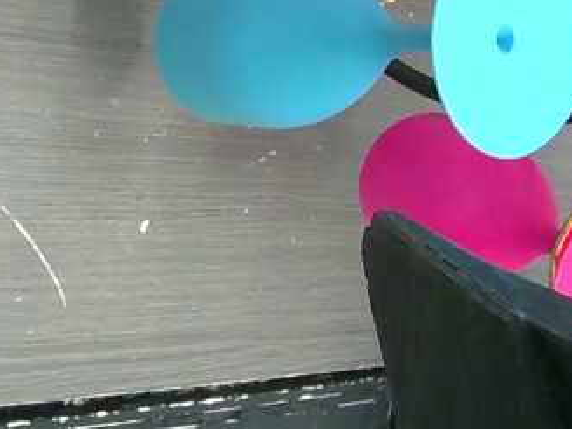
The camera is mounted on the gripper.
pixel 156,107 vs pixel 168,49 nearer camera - pixel 168,49
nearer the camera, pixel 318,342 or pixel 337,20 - pixel 337,20
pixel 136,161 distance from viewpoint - 17 inches
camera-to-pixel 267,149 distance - 20 inches
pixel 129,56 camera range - 17 inches
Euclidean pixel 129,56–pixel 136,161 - 3 inches
